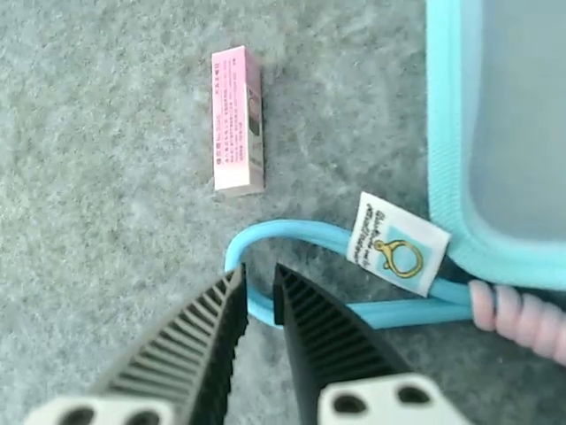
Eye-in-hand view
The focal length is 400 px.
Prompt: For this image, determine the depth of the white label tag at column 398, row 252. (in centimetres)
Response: 12.3 centimetres.

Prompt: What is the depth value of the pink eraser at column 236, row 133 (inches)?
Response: 5.9 inches.

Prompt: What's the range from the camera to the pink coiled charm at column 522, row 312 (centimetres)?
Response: 11.0 centimetres.

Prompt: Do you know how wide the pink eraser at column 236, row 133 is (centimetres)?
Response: 2.0 centimetres.

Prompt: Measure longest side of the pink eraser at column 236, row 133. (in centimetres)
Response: 5.7 centimetres.

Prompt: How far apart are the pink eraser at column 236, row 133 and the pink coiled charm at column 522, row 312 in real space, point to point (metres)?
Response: 0.108 metres.

